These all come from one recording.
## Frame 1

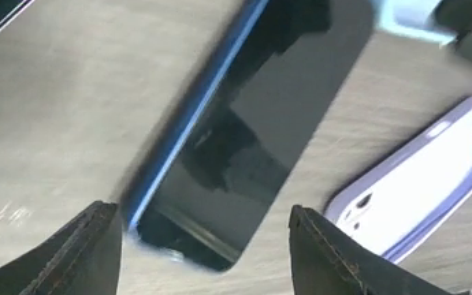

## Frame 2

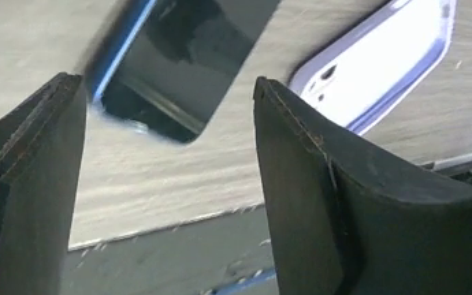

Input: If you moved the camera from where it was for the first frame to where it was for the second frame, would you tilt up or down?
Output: down
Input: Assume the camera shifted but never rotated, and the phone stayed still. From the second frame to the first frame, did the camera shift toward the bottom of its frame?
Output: no
